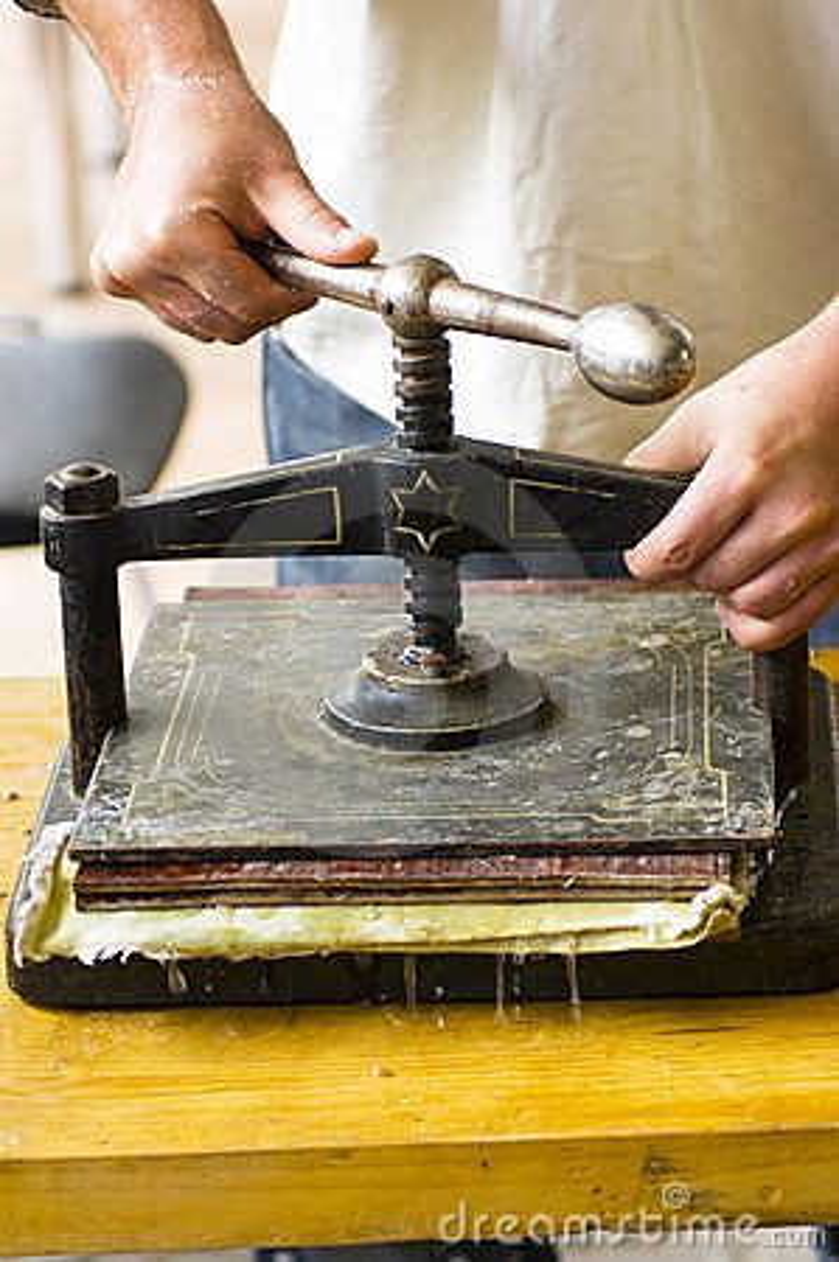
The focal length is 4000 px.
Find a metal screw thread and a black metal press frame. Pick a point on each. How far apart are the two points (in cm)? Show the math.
Metal screw thread: pixel (425, 391), depth ≈ 175.2 cm
Black metal press frame: pixel (368, 514), depth ≈ 177.3 cm
Gap in the image plane ≈ 5.9 cm
Depth gap = 177.3 - 175.2 = 2.1 cm
Total distance = sqrt(gap in the image plane^2 + depth gap^2) = sqrt(5.9^2 + 2.1^2) = 6.3 cm
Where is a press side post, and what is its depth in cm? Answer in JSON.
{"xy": [88, 607], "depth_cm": 180.6}
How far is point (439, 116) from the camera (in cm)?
217.1
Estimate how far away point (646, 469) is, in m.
1.777
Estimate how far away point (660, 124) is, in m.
2.118
